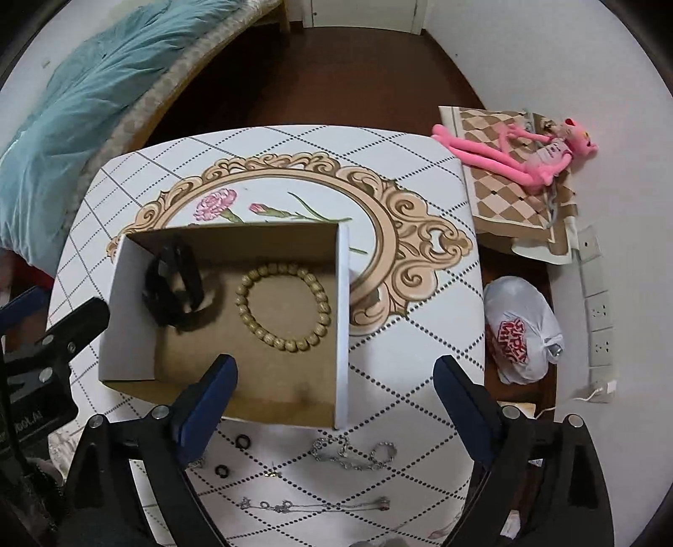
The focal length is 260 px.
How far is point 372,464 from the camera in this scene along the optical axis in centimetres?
17.4

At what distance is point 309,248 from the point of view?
0.19 metres

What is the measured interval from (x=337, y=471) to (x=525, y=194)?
72.1 centimetres

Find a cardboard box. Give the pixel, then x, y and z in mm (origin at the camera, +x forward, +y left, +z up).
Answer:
(343, 316), at (138, -5, -16)

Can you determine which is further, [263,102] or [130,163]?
[263,102]

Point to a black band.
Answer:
(174, 288)

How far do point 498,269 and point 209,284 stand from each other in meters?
0.76

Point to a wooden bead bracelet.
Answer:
(290, 345)

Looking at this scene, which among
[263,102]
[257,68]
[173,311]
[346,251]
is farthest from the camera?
[257,68]

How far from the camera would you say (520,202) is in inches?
19.78

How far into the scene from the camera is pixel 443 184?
248 millimetres

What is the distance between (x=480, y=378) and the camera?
192 mm

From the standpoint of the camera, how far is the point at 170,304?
0.19 meters

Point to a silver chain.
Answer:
(353, 456)

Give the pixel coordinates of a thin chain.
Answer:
(311, 505)

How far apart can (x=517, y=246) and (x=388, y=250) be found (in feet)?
1.57

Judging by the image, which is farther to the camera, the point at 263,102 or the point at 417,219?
the point at 263,102

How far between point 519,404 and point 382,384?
0.59 metres

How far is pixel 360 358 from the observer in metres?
0.20

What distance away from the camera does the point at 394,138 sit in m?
0.27

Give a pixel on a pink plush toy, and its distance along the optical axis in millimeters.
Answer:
(517, 155), 545 millimeters

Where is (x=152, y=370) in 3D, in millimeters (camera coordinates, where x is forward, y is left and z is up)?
(190, 171, -79)

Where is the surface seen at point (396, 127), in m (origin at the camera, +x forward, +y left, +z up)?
(0.865, -0.243, 0.625)
